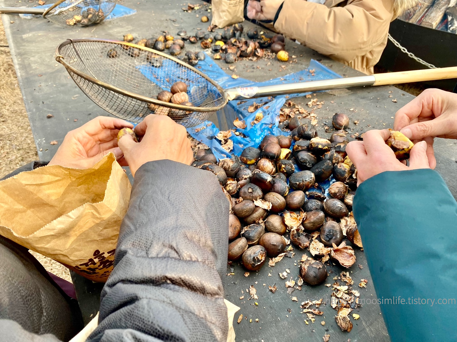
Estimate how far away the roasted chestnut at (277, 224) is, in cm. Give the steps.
Edges: (264, 225), (285, 225)
Real span ≈ 2.6 cm
Span in pixels = 285 − 264 = 21 px
Focal length ≈ 360 px
Distance = focal length × real span ÷ span in pixels = 360 × 2.6 ÷ 21 = 44.6 cm
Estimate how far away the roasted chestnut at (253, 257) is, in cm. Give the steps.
Edges: (255, 245), (255, 270)
Real span ≈ 3.0 cm
Span in pixels = 270 − 245 = 25 px
Distance = focal length × real span ÷ span in pixels = 360 × 3.0 ÷ 25 = 43.2 cm
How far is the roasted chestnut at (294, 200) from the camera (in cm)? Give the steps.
Edges: (285, 200), (305, 200)
Real span ≈ 2.6 cm
Span in pixels = 305 − 285 = 20 px
Distance = focal length × real span ÷ span in pixels = 360 × 2.6 ÷ 20 = 46.8 cm
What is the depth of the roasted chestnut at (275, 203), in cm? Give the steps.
Edges: (269, 192), (281, 210)
Real span ≈ 3.0 cm
Span in pixels = √((281 − 269)² + (210 − 192)²) = 22 px
Distance = focal length × real span ÷ span in pixels = 360 × 3.0 ÷ 22 = 49.1 cm
